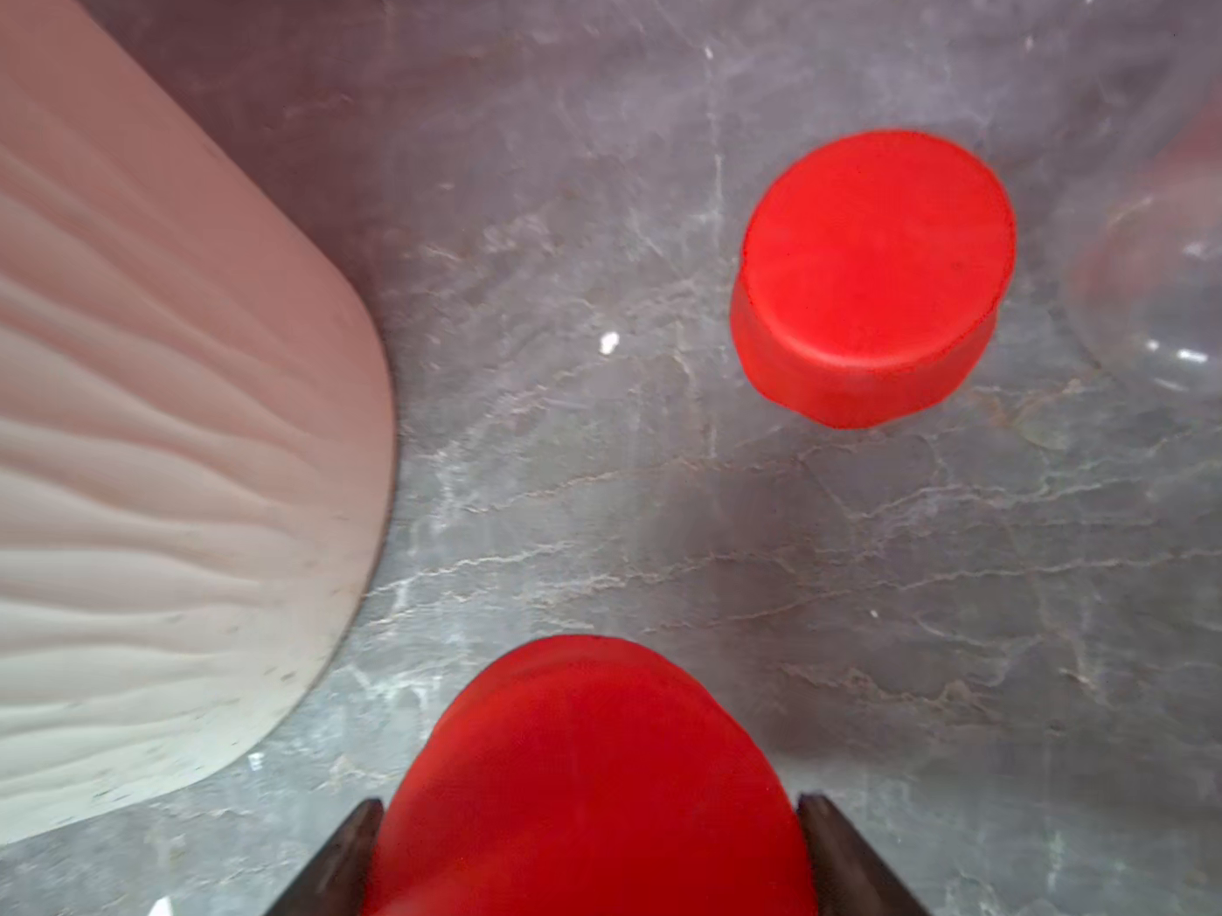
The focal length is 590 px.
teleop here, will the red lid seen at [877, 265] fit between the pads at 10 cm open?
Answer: Yes
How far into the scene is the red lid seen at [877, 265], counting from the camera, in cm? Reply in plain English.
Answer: The depth of the red lid seen at [877, 265] is 14.7 cm.
